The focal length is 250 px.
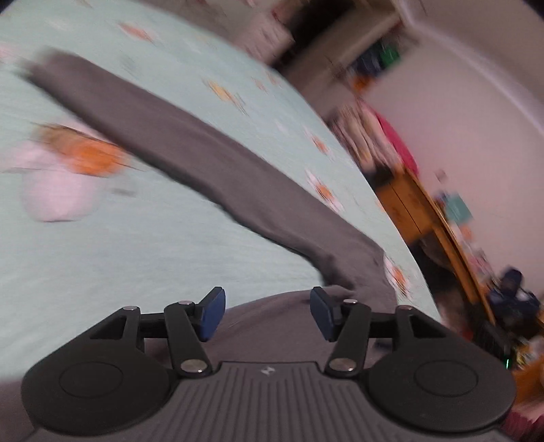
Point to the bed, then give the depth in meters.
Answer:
[119,258], 0.172 meters

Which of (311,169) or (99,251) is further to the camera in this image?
(311,169)

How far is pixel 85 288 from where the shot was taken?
0.139 meters

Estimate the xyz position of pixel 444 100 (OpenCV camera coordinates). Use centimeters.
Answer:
(164.8, -121.5, 168.4)

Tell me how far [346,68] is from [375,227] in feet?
8.489

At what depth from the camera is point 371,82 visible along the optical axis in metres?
2.222

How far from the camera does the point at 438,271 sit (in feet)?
4.769

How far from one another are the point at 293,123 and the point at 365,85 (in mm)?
2151

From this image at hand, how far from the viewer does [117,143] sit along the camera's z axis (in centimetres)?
22.9

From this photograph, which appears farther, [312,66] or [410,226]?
[312,66]

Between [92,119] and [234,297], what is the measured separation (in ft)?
0.812

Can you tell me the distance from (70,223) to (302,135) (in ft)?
2.473

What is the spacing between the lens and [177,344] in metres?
0.068

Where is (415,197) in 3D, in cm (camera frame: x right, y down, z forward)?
(96.4, -21.7, 143.3)

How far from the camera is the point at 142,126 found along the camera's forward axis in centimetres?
25.9

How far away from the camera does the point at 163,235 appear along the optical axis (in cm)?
21.4

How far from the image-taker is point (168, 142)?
0.907 ft

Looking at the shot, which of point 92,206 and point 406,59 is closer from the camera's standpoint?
point 92,206
